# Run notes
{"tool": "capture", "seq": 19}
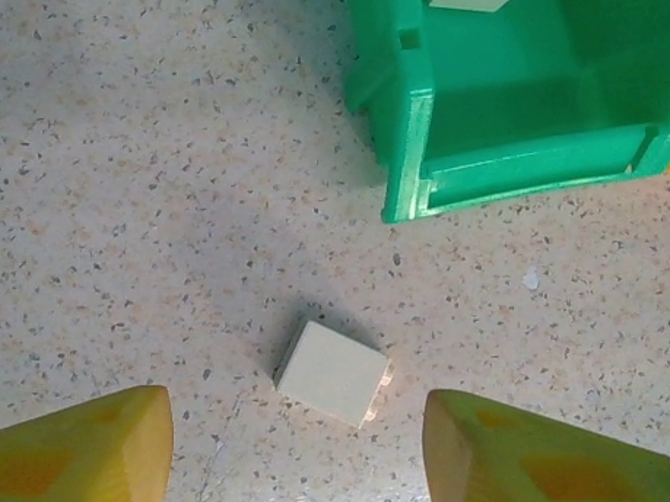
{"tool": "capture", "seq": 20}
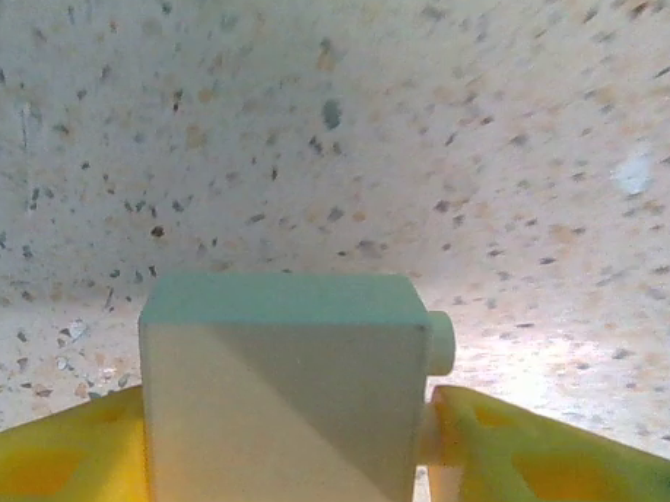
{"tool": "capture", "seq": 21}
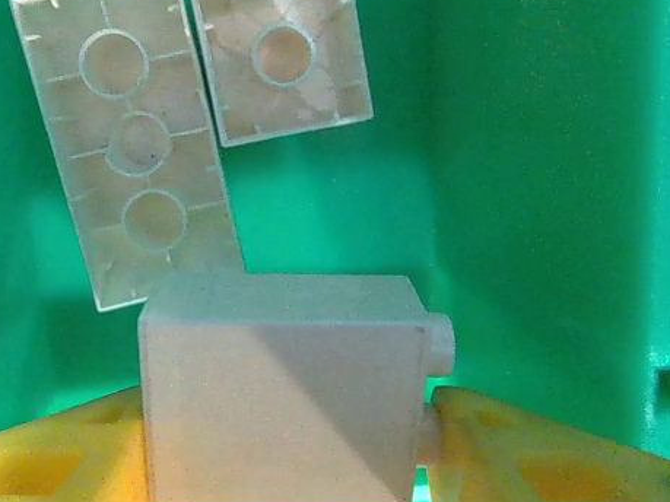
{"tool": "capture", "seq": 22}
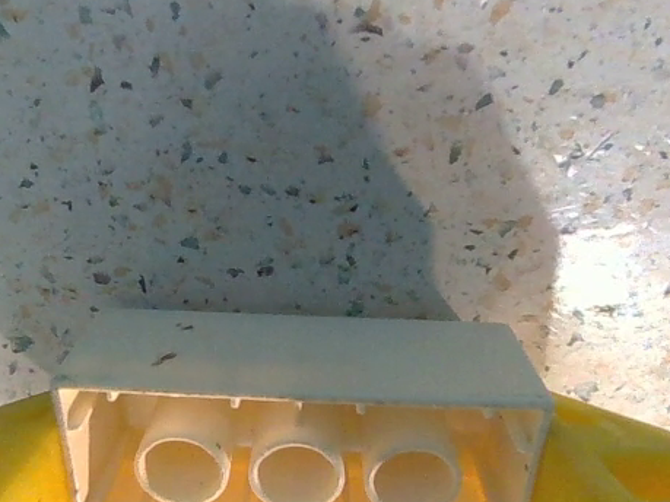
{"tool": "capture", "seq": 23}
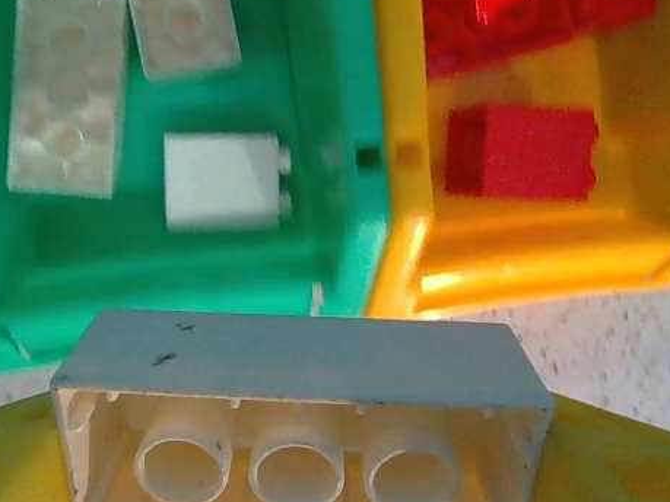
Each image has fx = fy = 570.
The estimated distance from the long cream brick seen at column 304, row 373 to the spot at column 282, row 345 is 0.007 m.
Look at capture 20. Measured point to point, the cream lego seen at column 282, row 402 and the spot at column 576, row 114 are 0.081 m apart.
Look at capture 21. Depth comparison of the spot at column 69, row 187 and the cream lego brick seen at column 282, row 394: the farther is the spot at column 69, row 187.
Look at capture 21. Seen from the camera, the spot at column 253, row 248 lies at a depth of 0.141 m.
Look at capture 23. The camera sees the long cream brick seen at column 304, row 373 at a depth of 0.079 m.
